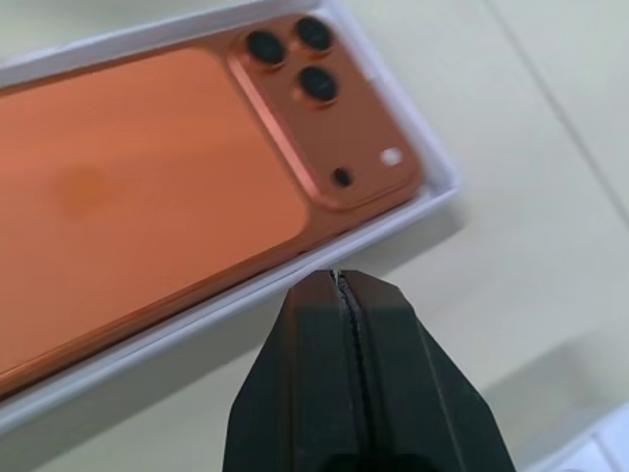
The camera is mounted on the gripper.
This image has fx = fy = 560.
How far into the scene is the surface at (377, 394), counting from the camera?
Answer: 6.4 cm
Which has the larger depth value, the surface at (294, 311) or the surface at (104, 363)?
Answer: the surface at (104, 363)
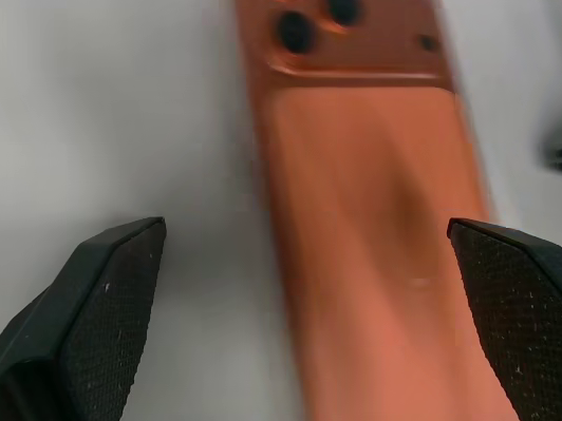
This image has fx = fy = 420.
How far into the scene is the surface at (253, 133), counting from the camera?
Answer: 10.9 cm
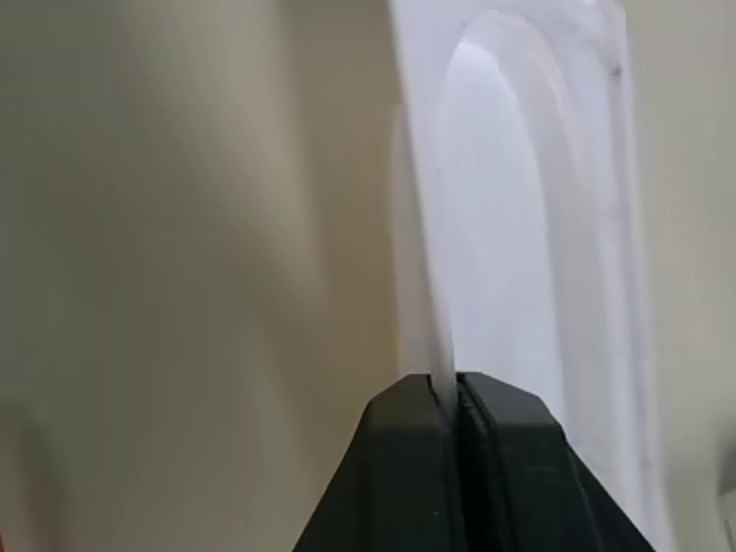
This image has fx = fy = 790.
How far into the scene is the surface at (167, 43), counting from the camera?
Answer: 14.1 cm
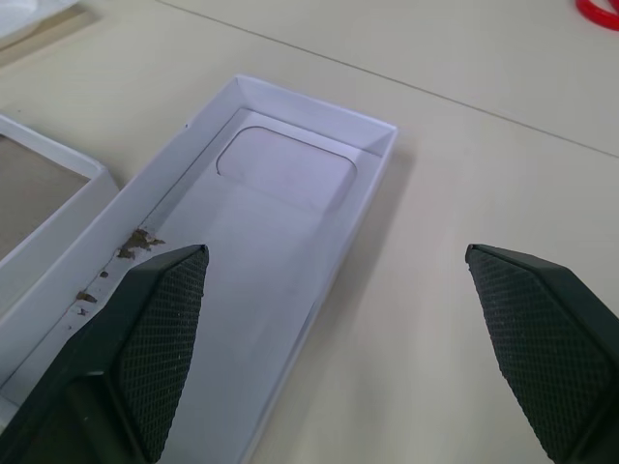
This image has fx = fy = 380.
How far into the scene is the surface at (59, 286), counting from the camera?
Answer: 19.2 cm
